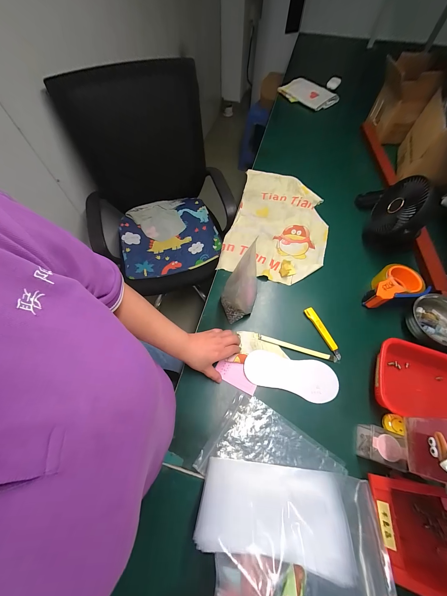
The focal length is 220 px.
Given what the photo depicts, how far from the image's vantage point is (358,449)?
0.434 m

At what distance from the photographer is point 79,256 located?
0.805ft

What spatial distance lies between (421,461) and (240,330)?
356 millimetres

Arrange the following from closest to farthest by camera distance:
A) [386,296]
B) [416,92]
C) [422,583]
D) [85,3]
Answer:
[422,583]
[386,296]
[85,3]
[416,92]

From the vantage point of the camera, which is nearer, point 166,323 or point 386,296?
point 166,323

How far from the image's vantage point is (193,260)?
103.3cm

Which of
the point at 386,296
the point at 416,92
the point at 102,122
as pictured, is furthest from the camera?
the point at 102,122

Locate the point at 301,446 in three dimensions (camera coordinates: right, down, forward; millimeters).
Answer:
(154, 291, 436)

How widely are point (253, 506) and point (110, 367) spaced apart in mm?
322

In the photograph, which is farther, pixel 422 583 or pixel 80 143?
pixel 80 143

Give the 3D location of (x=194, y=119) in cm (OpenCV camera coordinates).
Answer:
(-13.1, -81.7, 101.1)

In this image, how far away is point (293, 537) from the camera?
296mm

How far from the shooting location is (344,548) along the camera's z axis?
1.007ft

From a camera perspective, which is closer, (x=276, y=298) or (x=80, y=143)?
(x=276, y=298)

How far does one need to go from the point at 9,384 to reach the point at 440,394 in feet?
2.336

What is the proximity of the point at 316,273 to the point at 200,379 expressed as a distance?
44.0 cm

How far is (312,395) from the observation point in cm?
47.8

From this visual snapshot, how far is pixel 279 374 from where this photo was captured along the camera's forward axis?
48.9cm

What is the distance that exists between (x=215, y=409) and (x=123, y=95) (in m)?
1.198

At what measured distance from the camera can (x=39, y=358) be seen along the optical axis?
16.1 centimetres

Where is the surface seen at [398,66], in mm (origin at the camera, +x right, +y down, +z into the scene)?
(591, -782, 751)

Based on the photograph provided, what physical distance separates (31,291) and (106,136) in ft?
3.531

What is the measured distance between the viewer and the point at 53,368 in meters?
0.166
